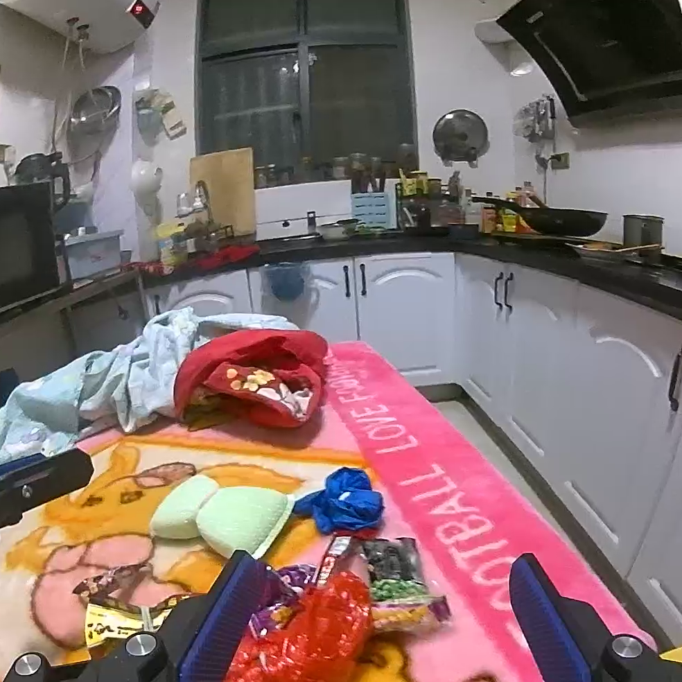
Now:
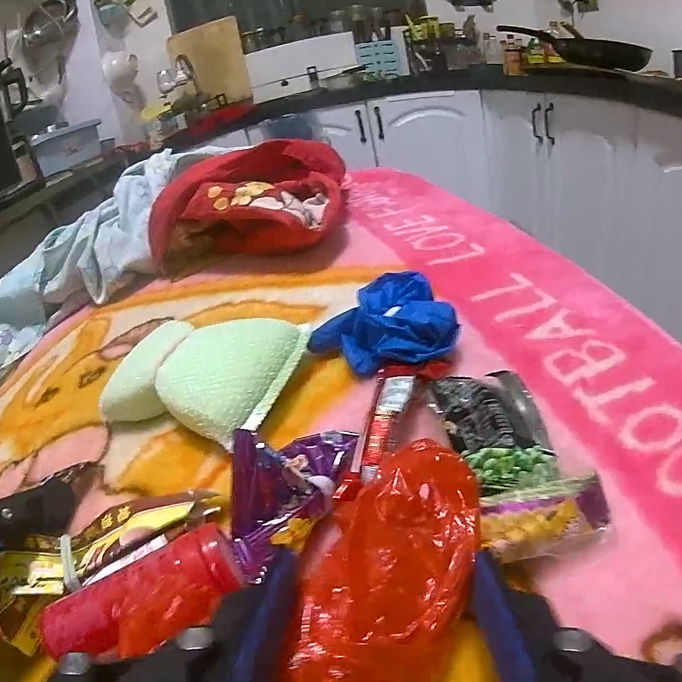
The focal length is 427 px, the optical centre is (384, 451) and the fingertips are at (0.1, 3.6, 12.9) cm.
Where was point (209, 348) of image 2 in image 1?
[231, 503]
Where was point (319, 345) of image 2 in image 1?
[299, 510]
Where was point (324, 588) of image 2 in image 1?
[293, 635]
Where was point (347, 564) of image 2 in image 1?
[306, 624]
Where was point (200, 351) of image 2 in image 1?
[225, 504]
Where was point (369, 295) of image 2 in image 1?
[331, 482]
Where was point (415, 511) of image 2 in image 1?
[339, 603]
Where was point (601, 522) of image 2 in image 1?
[444, 619]
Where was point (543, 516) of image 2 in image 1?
[407, 611]
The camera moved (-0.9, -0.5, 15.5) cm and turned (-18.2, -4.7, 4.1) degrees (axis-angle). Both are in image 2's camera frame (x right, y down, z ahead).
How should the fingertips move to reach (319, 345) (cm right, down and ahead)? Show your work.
Same point in image 1: (299, 510)
Lens distortion: too large to triangulate
Depth ≈ 24.0 cm
Right of the camera ≈ -3.7 cm
Down from the camera ≈ -6.2 cm
Offset = (right, down, depth) - fingertips = (-3.7, -6.2, 24.0) - (0.1, 3.6, 12.9) = (-3.8, -9.8, 11.1) cm
Would the fingertips close on that exact spot? no
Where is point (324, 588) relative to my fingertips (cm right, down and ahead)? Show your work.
Same point in image 1: (293, 635)
Lens distortion: too large to triangulate
Depth ≈ 11.1 cm
Right of the camera = (x - centre x) · depth / focal length = (324 - 384) · 11.1 / 427 = -1.6 cm
Down from the camera = (y - centre y) · depth / focal length = (588 - 451) · 11.1 / 427 = 3.6 cm
Offset = (right, down, depth) - fingertips = (-1.6, 3.6, 11.1) - (0.1, 3.6, 12.9) = (-1.7, 0.0, -1.8) cm
Would the fingertips close on that exact spot? yes
